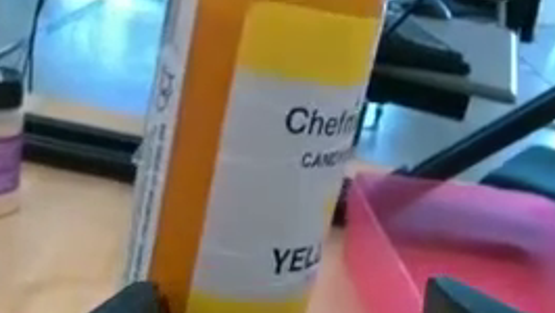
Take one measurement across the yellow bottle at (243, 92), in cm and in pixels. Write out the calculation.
Real size ≈ 3.0 cm
Edge pixels: (155, 77), (360, 114)
Apparent size = √((360 − 155)² + (114 − 77)²) = 208 px
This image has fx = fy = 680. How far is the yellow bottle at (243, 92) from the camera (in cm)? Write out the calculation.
Distance = focal length × real size ÷ apparent size = 680 × 3.0 ÷ 208 = 9.8 cm
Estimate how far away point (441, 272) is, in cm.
55.3
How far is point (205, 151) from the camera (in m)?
0.10
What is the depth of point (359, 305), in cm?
49.5
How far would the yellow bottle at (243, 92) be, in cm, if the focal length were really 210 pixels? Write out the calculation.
Distance = focal length × real size ÷ apparent size = 210 × 3.0 ÷ 208 = 3.0 cm
